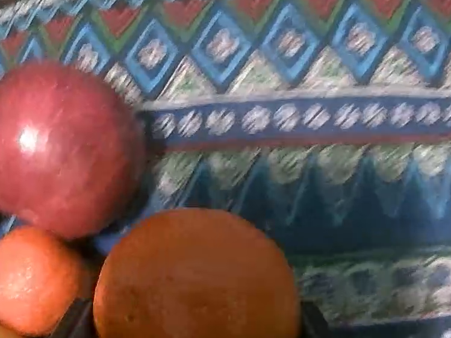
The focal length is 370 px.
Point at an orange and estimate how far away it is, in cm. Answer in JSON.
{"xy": [195, 295], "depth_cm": 8.8}
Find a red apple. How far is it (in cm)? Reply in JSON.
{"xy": [58, 145], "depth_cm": 11.7}
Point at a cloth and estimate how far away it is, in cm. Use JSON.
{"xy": [426, 123], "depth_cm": 14.5}
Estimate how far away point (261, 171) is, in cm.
16.1
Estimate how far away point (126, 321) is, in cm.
9.3
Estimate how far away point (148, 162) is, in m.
0.174
